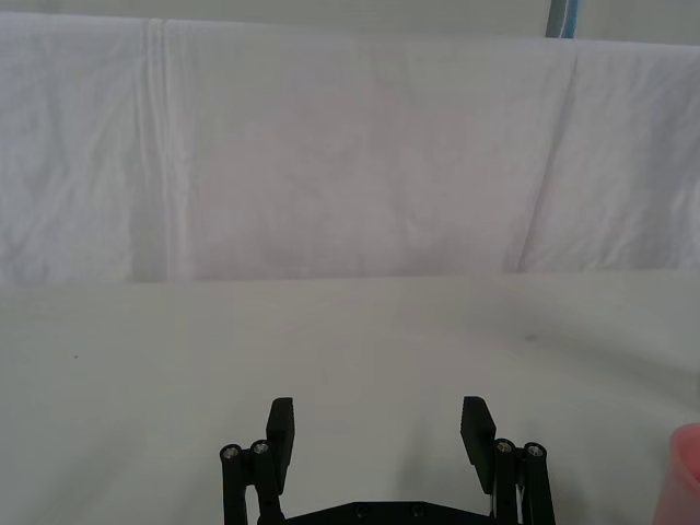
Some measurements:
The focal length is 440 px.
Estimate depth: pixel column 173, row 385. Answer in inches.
15.2
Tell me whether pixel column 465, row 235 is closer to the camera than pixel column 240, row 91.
No
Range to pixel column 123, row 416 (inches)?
13.9
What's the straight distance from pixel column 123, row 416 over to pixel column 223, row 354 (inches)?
4.0
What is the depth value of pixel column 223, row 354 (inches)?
16.7
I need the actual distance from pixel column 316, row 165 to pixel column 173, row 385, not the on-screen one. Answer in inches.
12.2
